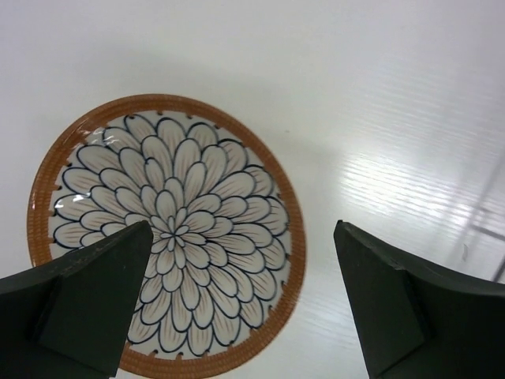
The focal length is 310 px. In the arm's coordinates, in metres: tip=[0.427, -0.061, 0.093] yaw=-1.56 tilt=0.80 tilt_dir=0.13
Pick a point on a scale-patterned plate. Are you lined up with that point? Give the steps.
Scale-patterned plate: at (167, 161)
Spot straight below the gripper: (258, 207)
Offset right in the image ≈ -0.069 m
Offset up in the image ≈ 0.034 m
Image right, in the arm's axes = (cos(yaw), sin(yaw)) = (cos(-1.56), sin(-1.56)) = (0.011, -1.000)
Image up, in the arm's axes = (-sin(yaw), cos(yaw)) = (1.000, 0.011)
Move = offset right × image right + offset up × image up = -0.069 × (0.011, -1.000) + 0.034 × (1.000, 0.011) = (0.033, 0.069) m
Goal = tip + move = (0.427, -0.061) + (0.033, 0.069) = (0.460, 0.008) m
Distance to move = √(0.033² + 0.069²) = 0.076 m
Lined up (within 0.02 m)? 0.076 ≥ 0.02, so no
